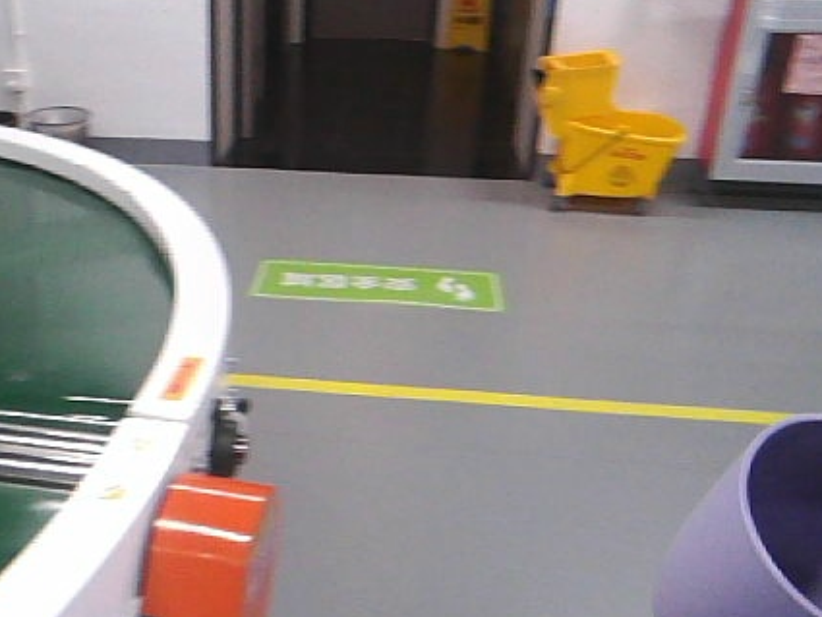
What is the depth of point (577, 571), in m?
1.95
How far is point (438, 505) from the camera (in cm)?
202.4
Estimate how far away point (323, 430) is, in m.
2.30
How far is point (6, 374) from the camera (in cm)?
101.0
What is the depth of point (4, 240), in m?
1.34
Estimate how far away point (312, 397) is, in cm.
242.2
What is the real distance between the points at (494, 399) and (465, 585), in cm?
66.0
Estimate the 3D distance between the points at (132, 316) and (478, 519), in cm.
112.5
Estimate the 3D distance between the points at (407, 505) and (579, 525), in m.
0.36
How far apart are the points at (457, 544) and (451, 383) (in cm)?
58.5
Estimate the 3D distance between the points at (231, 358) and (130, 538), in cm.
28.1
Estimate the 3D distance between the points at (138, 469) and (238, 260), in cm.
44.5
